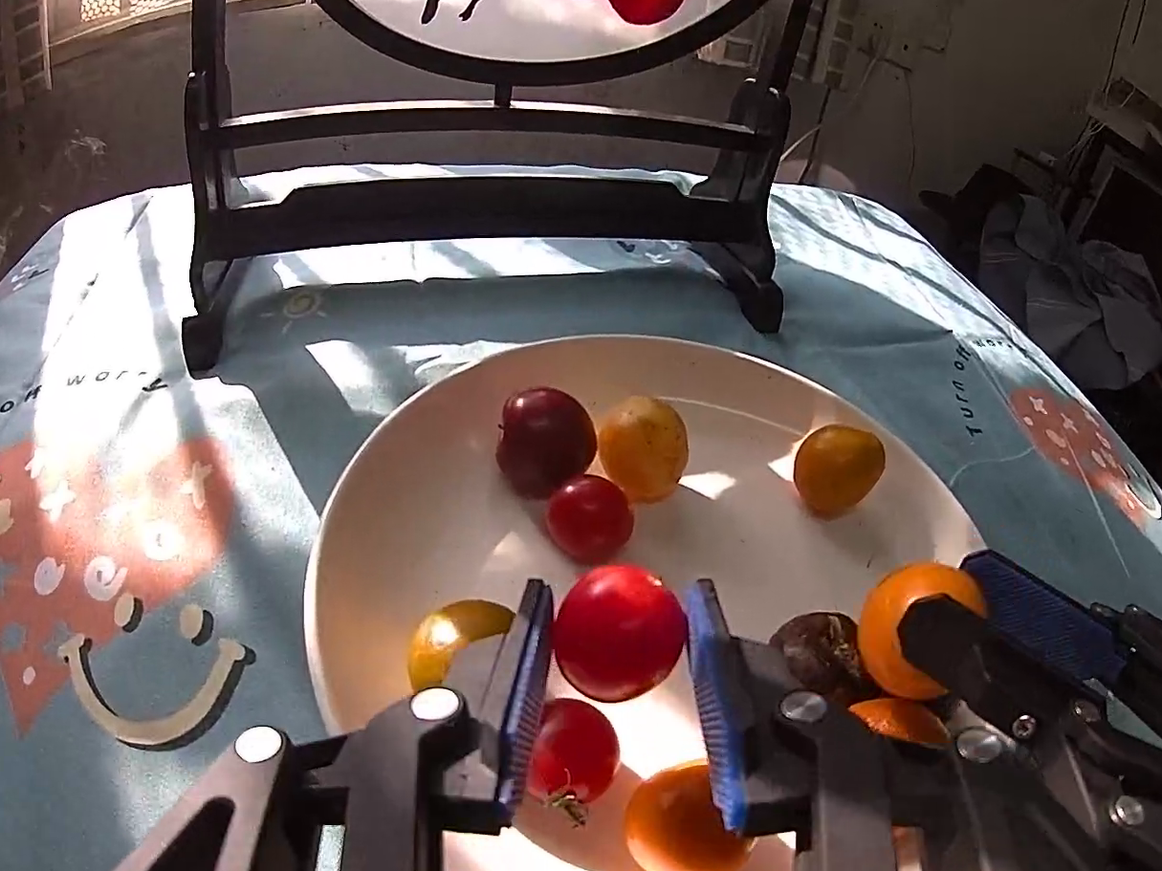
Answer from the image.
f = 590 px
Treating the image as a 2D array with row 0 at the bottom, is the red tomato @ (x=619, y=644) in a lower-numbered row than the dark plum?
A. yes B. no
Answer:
A. yes
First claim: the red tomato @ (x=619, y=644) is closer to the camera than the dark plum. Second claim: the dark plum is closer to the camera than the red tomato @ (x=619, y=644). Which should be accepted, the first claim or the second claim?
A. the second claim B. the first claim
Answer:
B. the first claim
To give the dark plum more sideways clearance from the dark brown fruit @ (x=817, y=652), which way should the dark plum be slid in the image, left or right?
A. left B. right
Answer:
A. left
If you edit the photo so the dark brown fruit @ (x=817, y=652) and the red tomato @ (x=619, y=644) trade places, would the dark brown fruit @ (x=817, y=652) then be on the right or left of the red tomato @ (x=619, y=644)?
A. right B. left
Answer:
B. left
